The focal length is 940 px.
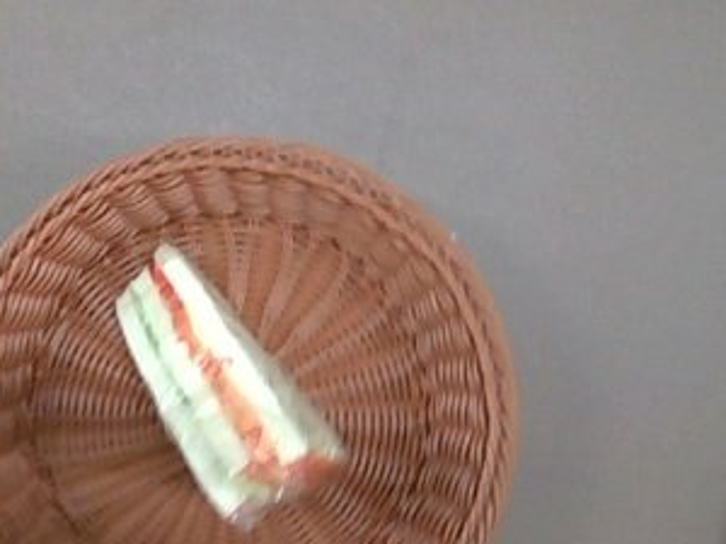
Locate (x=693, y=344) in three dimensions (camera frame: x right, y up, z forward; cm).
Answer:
(18.2, -4.3, 56.1)

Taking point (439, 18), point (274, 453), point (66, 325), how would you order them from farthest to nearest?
point (439, 18), point (66, 325), point (274, 453)

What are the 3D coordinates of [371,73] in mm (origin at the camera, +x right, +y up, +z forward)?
(2, 106, 530)

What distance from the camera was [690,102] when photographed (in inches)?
21.90

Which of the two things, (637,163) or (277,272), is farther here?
(637,163)

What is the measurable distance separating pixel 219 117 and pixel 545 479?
10.86 inches

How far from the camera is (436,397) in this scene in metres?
0.520

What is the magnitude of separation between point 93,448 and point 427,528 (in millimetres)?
188

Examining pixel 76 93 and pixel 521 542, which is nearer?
pixel 76 93

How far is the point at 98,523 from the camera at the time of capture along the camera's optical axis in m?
0.501

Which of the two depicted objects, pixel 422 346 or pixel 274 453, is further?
pixel 422 346

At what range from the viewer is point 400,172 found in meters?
0.533

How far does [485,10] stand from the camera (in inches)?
21.18

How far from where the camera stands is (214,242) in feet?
1.659

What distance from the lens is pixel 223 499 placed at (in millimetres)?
395

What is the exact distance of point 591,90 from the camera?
54.8 cm

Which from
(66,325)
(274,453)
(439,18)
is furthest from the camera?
(439,18)

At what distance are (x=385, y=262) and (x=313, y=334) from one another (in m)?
0.055

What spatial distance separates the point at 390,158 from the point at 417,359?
11.1 cm

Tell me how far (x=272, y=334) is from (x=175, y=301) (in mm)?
70

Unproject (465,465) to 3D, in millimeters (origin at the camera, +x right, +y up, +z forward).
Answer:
(53, -102, 499)

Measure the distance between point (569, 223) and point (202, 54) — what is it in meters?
0.222

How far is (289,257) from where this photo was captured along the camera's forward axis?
1.677 ft
